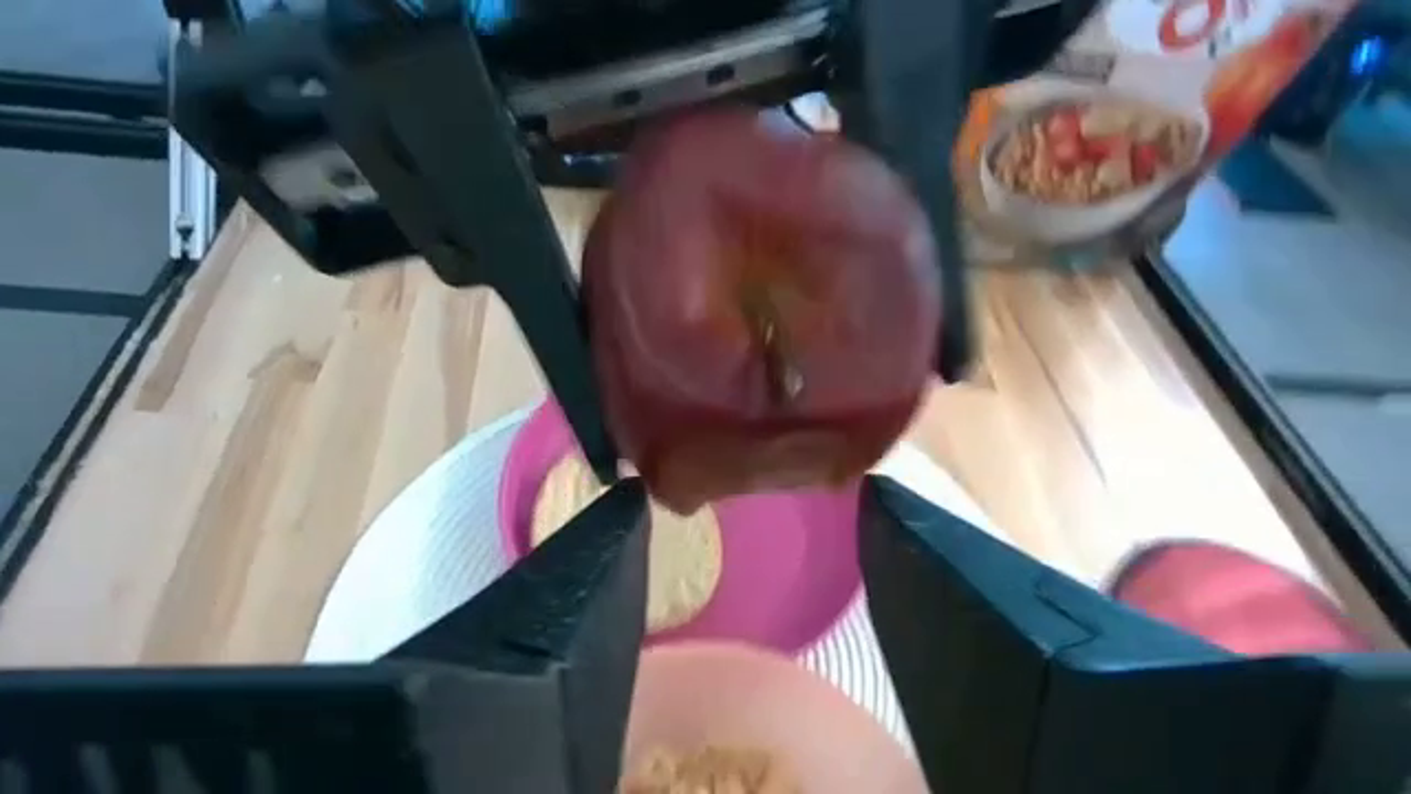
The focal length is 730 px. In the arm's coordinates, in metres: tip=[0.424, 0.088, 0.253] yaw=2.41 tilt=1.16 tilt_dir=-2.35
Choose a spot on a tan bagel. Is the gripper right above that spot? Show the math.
Tan bagel: at (677, 561)
Going straight down, the gripper lands at: (774, 523)
Offset right in the image ~ -0.001 m
Offset up in the image ~ 0.132 m (as if seen from straight overhead; perspective puts the point's pixel below the landing spot)
Image right, in the arm's axes = (cos(yaw), sin(yaw)) = (cos(2.41), sin(2.41)) = (-0.744, 0.668)
Image up, in the arm's axes = (-sin(yaw), cos(yaw)) = (-0.668, -0.744)
Move = offset right * image right + offset up * image up = -0.001 * (-0.744, 0.668) + 0.132 * (-0.668, -0.744) = (-0.087, -0.099) m
Target = tip + move = (0.424, 0.088) + (-0.087, -0.099) = (0.337, -0.011) m
Length of the move = sqrt((-0.087)**2 + (-0.099)**2) = 0.132 m
Lined up (within 0.02 m)? 0.132 >= 0.02, so no
